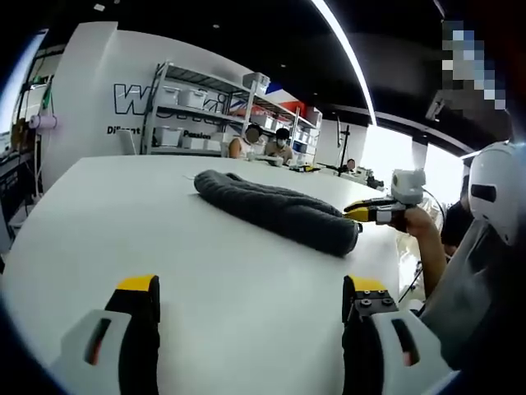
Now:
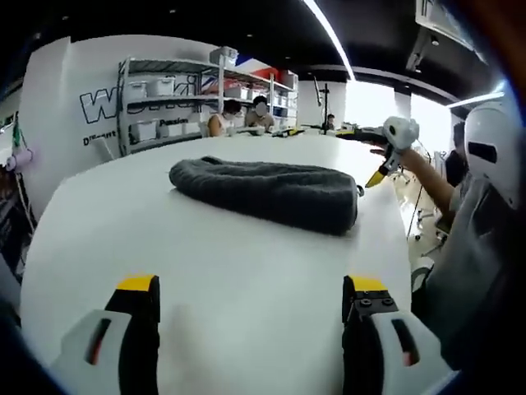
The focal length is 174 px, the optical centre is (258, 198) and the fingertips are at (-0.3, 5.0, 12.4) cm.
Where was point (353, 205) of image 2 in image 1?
[355, 231]
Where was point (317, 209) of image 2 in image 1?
[324, 229]
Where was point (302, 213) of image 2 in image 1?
[310, 231]
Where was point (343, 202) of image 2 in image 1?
[347, 225]
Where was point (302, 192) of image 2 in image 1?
[313, 213]
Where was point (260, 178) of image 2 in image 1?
[280, 196]
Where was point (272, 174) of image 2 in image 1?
[289, 196]
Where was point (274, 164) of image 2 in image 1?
[290, 191]
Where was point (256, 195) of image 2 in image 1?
[271, 211]
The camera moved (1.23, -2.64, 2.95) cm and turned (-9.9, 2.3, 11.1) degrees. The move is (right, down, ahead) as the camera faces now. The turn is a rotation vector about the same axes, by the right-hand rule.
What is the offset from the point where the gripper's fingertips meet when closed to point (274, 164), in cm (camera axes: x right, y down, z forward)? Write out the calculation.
In image 1: (290, 191)
Lens distortion: small
With the camera's turn undone = (290, 191) rotated by (9.9, -2.3, -11.1) degrees = (279, 155)
Shift in y = 155 - 164 = -9 px, too small to triangulate
Depth ≈ 32.5 cm
Right of the camera = (x - centre x) * depth / focal length = (274 - 258) * 32.5 / 174 = 3.0 cm
Down from the camera = (y - centre y) * depth / focal length = (164 - 198) * 32.5 / 174 = -6.4 cm
Offset = (right, down, depth) - fingertips = (3.0, -6.4, 32.5) - (-0.3, 5.0, 12.4) = (3.3, -11.4, 20.1) cm
Between the fingers? no
